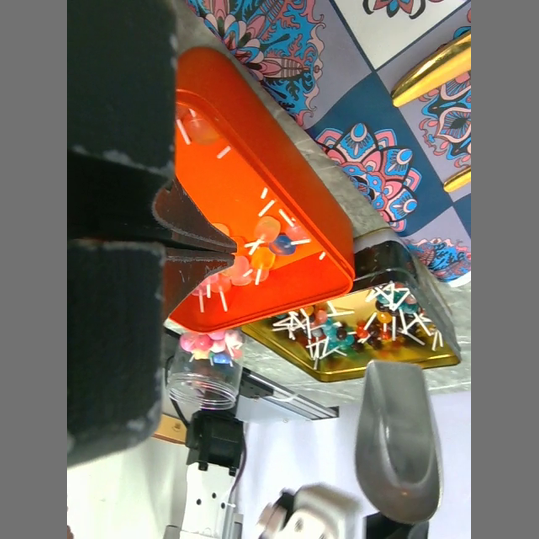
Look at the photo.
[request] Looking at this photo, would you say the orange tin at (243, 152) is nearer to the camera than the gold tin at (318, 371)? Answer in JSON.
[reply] {"value": true}
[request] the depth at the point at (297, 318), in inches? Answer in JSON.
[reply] {"value_in": 14}
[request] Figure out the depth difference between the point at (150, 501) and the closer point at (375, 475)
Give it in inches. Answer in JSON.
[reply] {"value_in": 31}
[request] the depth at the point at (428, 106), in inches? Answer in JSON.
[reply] {"value_in": 8}
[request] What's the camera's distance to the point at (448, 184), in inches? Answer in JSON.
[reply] {"value_in": 9}
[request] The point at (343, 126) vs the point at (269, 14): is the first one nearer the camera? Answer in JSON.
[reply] {"value": false}
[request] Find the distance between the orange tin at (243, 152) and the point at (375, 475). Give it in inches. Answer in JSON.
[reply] {"value_in": 13}
